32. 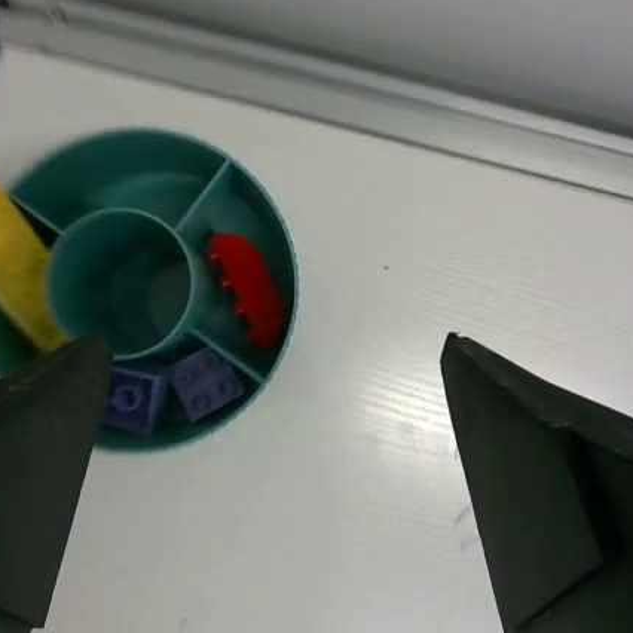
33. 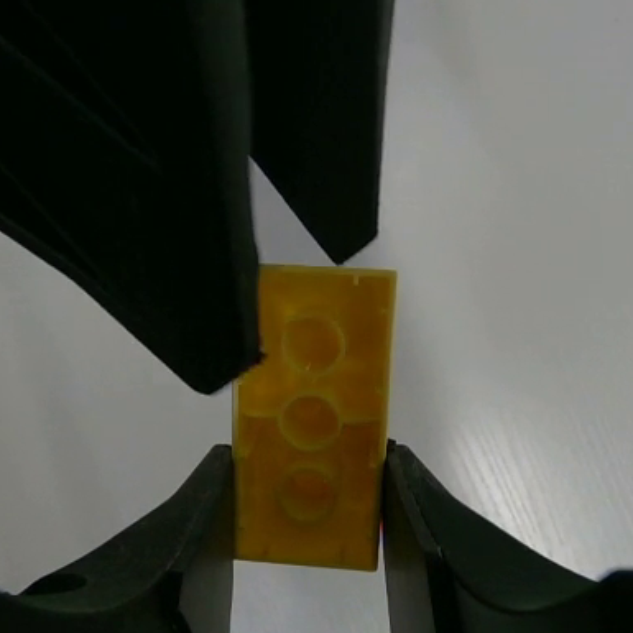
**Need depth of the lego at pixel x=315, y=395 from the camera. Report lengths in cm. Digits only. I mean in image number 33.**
13.0

